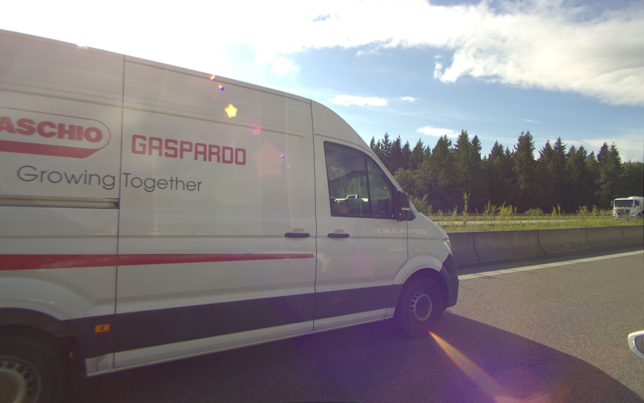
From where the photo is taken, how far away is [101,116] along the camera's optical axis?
7.58 feet

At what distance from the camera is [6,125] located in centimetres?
204

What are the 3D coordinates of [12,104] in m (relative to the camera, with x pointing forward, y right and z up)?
(2.07, -1.95, 0.60)

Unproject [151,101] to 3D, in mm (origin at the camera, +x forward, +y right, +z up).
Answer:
(2487, -1305, 738)

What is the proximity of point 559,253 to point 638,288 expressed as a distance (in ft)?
17.6

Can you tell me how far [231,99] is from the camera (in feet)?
9.26

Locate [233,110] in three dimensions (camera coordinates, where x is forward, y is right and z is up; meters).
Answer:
(2.83, -0.78, 0.77)

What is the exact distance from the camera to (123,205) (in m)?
2.32

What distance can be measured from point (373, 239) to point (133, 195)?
224 centimetres

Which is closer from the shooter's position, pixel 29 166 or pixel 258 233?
pixel 29 166

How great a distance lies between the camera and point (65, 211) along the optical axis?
7.09 ft

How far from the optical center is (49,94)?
2.16m

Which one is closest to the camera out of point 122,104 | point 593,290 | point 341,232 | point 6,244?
point 6,244

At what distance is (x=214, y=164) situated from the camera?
2670mm

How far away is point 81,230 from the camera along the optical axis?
2171 millimetres

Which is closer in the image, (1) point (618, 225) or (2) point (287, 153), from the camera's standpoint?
(2) point (287, 153)

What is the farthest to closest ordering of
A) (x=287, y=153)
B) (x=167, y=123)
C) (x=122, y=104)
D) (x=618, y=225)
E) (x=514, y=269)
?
(x=618, y=225)
(x=514, y=269)
(x=287, y=153)
(x=167, y=123)
(x=122, y=104)

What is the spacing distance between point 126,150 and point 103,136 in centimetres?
16

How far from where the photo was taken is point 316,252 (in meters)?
3.07

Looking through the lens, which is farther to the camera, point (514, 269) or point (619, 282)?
point (514, 269)

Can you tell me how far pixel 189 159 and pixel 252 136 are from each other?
56cm

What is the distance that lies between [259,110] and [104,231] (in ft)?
4.96

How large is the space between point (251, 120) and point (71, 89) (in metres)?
1.26
